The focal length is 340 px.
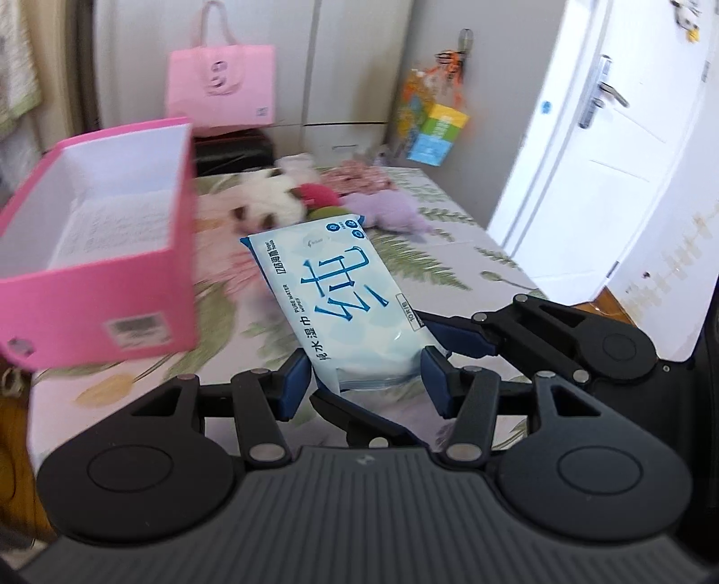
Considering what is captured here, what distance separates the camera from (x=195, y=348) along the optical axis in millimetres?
254

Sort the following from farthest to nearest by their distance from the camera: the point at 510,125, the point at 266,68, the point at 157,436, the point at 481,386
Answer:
1. the point at 266,68
2. the point at 510,125
3. the point at 481,386
4. the point at 157,436

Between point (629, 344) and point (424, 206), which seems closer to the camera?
point (629, 344)

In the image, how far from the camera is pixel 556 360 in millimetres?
125

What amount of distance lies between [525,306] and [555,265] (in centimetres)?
112.1

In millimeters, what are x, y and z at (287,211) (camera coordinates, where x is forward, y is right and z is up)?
(347, -79, 70)

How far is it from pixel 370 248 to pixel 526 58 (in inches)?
29.65

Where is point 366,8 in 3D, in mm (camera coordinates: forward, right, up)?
(856, 13, 899)

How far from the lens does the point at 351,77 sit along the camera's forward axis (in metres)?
1.035

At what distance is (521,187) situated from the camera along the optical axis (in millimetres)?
778

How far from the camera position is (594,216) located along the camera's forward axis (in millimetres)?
959

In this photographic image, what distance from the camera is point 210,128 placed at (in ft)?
2.635

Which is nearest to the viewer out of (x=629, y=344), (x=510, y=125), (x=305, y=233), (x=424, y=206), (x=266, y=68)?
(x=629, y=344)

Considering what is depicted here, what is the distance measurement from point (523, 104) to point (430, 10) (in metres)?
0.572

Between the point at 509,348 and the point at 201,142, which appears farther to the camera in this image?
the point at 201,142

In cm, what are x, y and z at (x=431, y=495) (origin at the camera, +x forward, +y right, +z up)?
(4.8, 1.2, -3.8)

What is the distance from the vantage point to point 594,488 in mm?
41

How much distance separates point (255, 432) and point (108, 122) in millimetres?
1136

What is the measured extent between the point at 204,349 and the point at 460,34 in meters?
1.030

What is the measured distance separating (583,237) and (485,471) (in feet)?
4.134

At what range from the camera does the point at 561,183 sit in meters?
0.801

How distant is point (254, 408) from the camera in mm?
79

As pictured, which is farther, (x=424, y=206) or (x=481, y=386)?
(x=424, y=206)
